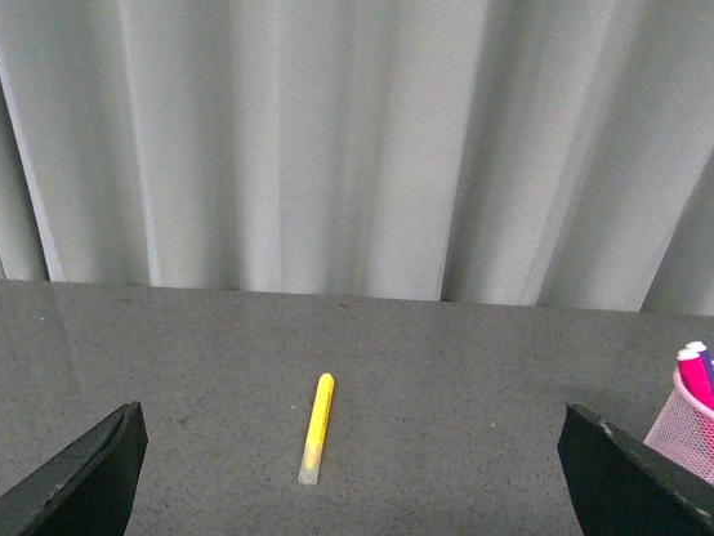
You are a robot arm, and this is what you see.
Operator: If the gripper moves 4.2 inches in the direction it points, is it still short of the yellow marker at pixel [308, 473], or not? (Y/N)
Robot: Y
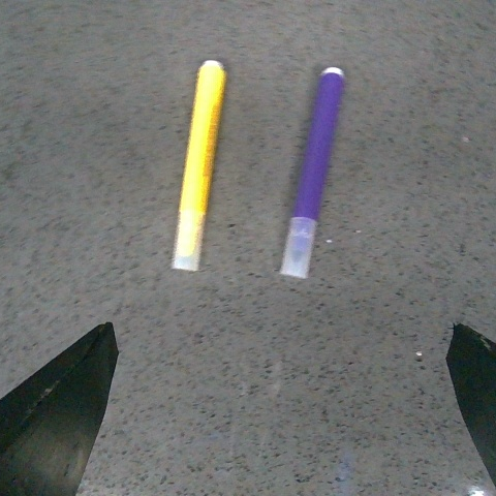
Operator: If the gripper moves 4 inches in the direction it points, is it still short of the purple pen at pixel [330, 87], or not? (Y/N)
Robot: Y
